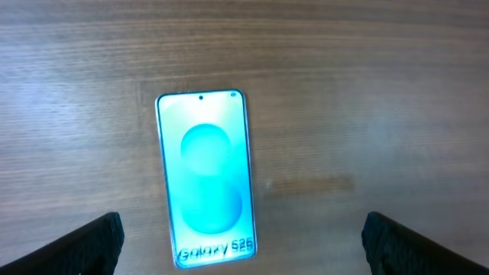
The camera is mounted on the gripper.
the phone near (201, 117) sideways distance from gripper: 35 millimetres left
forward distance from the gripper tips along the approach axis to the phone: 117 millimetres
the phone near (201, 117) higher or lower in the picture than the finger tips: higher
